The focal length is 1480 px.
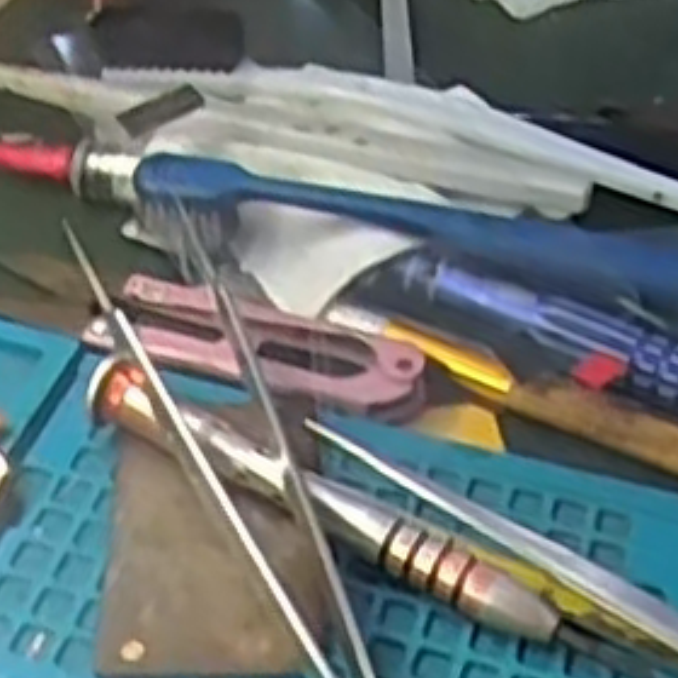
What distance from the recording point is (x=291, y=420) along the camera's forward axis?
0.287 meters

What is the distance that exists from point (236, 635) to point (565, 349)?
9.4 cm

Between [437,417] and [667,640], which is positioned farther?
[437,417]

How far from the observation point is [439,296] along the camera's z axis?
0.310 m

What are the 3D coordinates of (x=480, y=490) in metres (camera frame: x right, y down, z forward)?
(0.026, 0.028, 0.279)

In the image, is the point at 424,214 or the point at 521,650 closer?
the point at 521,650

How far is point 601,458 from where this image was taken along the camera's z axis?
0.286 metres

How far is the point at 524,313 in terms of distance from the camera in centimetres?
30.4

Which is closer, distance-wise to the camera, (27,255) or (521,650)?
(521,650)

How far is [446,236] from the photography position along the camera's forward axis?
305mm

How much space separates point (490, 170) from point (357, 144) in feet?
0.101

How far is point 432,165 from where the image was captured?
324 mm

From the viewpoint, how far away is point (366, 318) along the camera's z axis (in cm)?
30.4

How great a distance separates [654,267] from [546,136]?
0.191 ft

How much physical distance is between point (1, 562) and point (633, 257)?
5.41 inches

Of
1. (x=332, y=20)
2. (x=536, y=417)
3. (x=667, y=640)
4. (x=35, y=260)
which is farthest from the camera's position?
(x=332, y=20)

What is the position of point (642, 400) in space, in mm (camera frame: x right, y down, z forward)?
(60, 12, 293)

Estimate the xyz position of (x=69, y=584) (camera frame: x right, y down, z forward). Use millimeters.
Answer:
(-46, 42, 258)

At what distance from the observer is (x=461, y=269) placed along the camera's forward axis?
1.004 ft

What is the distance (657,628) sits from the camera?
0.247 m

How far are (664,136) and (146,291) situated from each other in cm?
13.4

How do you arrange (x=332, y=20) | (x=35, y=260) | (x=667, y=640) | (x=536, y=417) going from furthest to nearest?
(x=332, y=20)
(x=35, y=260)
(x=536, y=417)
(x=667, y=640)

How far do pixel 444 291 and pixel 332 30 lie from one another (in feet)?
0.439
